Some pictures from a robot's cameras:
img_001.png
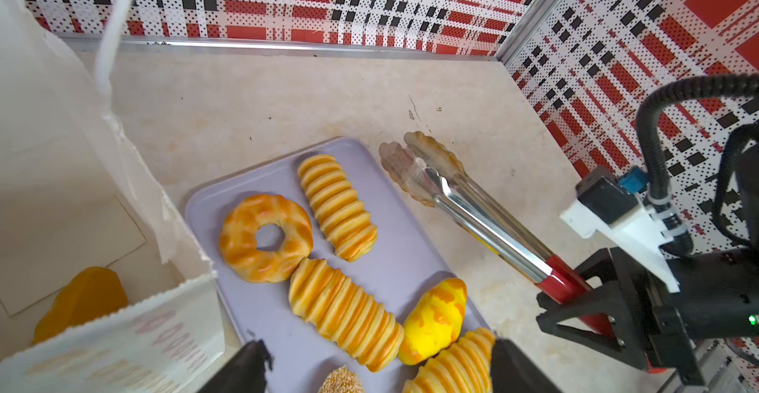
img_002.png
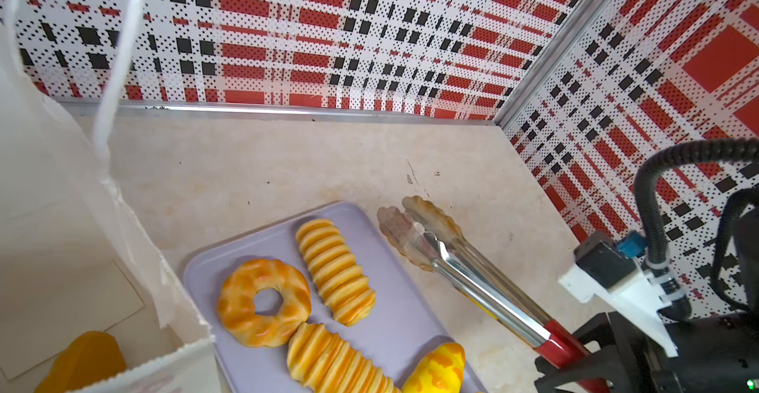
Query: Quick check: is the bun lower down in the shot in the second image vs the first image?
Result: yes
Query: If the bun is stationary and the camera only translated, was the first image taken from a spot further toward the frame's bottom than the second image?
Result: yes
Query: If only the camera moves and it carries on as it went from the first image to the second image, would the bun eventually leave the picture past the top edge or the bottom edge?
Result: the bottom edge
